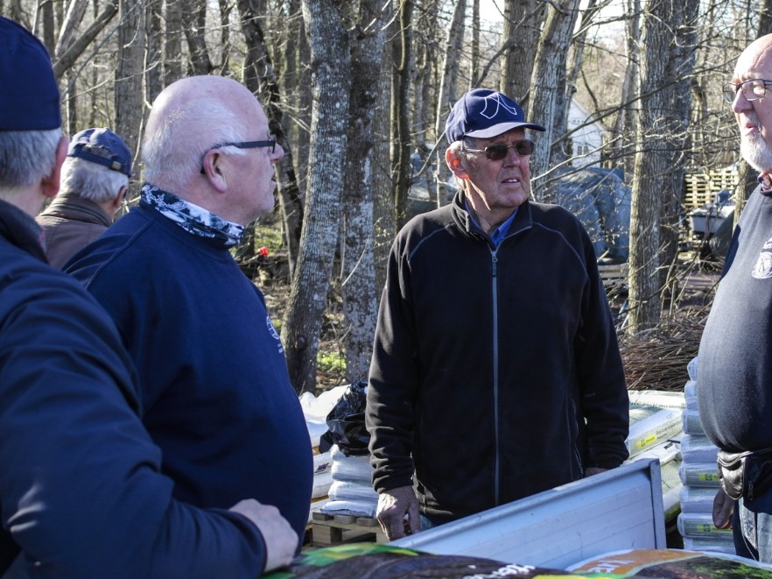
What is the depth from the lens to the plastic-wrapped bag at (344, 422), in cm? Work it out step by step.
Edge pixels: (359, 379), (359, 455)
Actual size across the line of sight ≈ 34.7 cm
Size in the image = 455 - 379 = 76 px
Focal length ≈ 990 px
Distance from the camera = focal length × actual size / size in the image = 990 × 34.7 / 76 = 452.0 cm
